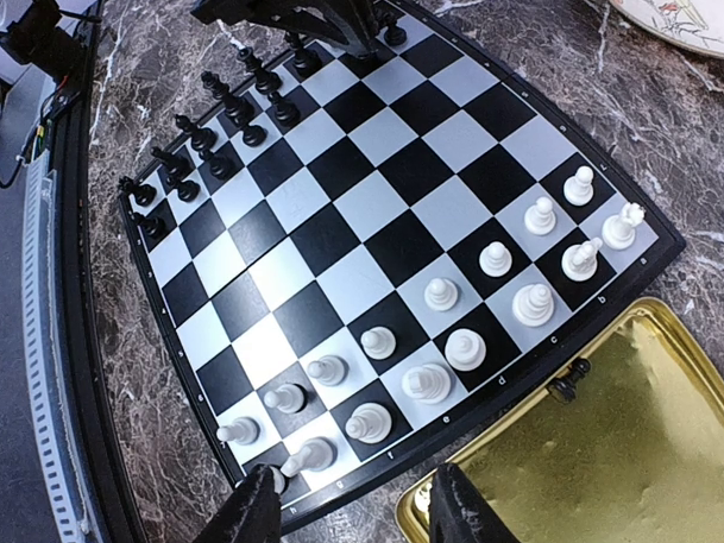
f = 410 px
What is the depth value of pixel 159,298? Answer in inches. About 9.8 in
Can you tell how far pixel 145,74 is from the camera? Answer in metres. About 0.360 m
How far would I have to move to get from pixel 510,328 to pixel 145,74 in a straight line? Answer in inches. About 16.7 in
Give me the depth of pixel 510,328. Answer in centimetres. About 18.3 cm
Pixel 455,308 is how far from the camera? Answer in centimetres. About 19.4 cm
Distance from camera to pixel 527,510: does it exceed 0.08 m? Yes
